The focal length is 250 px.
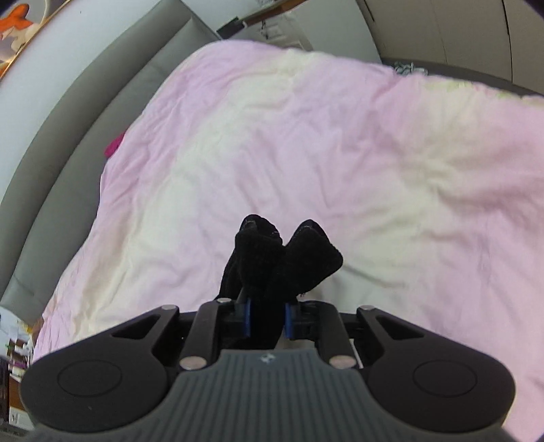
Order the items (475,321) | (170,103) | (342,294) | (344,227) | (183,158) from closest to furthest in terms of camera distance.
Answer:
(475,321) → (342,294) → (344,227) → (183,158) → (170,103)

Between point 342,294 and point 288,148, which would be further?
point 288,148

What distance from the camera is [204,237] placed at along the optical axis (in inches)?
16.74

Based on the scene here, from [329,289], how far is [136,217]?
20.77 inches

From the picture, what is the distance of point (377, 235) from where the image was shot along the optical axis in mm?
285

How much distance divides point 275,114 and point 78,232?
3.301ft

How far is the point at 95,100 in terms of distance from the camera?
0.784 meters

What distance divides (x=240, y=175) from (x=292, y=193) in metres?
0.106

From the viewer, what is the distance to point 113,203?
0.601 meters

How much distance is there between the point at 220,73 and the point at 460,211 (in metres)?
0.730

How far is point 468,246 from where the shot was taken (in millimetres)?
207

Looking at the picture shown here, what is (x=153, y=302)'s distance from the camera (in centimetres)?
44.1

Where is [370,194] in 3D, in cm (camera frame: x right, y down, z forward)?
(13.3, -4.5, 31.4)

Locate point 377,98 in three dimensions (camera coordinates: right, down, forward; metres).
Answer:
(0.163, -0.198, 0.321)

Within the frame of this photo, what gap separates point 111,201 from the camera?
1.978ft

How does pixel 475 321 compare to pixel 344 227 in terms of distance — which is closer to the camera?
pixel 475 321

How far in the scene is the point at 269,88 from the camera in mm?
532

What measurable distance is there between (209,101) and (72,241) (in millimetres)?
888

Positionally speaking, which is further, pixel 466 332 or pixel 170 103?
pixel 170 103

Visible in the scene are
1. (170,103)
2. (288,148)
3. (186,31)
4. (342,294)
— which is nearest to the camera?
(342,294)

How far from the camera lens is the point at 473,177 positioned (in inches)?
8.50

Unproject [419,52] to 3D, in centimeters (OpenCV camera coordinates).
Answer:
(92.3, -109.3, 107.7)

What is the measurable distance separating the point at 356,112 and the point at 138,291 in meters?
0.535
